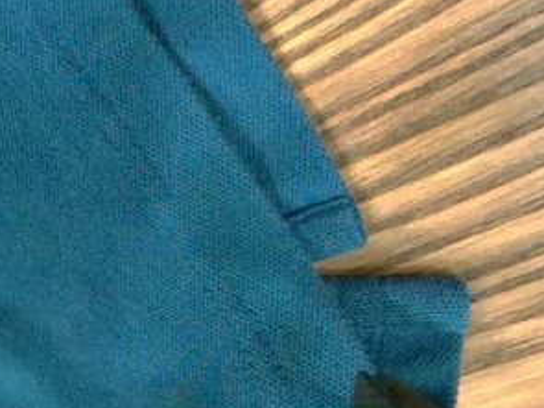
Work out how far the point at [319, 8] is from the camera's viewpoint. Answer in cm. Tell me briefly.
Looking through the camera, the point at [319, 8] is about 11.4 cm away.
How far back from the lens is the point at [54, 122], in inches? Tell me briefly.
In camera coordinates, the point at [54, 122] has a depth of 5.0 in.
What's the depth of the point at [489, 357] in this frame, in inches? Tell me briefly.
In camera coordinates, the point at [489, 357] has a depth of 5.5 in.
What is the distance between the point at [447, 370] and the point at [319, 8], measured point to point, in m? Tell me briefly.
The distance separating the point at [447, 370] and the point at [319, 8] is roughly 0.082 m.
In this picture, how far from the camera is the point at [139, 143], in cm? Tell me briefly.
The range from the camera to the point at [139, 143] is 12.7 cm.
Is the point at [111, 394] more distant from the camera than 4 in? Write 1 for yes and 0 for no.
1
